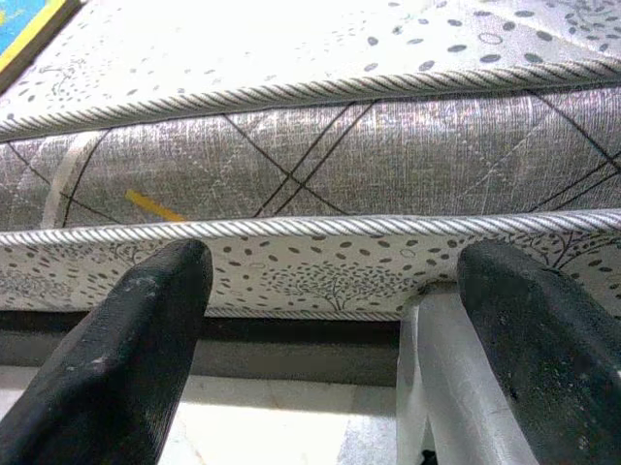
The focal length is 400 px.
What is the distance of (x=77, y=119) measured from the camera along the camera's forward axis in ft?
0.68

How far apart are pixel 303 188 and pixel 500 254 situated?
0.402 ft

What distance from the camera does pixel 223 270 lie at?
27.2 cm

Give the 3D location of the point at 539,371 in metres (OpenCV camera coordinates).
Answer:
(0.039, 0.023, 0.067)

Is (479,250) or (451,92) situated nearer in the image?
(479,250)

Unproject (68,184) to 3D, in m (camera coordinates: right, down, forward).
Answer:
(-0.140, -0.028, 0.226)

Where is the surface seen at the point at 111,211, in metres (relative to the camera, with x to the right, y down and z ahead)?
(-0.118, -0.013, 0.232)

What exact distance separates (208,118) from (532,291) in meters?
0.16

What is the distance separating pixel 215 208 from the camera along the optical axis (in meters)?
0.22

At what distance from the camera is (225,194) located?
20.9cm

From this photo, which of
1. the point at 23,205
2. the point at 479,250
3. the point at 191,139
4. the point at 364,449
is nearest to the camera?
the point at 479,250

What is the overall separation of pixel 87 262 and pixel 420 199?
0.24m

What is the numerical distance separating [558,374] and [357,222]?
5.74 inches

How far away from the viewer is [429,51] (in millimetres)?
166

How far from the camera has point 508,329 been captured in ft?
0.25

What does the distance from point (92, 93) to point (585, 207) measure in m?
0.26

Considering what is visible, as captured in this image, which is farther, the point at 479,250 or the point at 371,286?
the point at 371,286

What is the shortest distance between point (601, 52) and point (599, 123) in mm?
26

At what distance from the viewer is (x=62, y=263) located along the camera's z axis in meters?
0.29

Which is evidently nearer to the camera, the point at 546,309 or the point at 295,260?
the point at 546,309

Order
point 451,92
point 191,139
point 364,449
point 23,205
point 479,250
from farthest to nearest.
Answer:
point 364,449
point 23,205
point 191,139
point 451,92
point 479,250

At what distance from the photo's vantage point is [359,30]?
0.607 feet

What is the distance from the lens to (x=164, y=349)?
0.07m
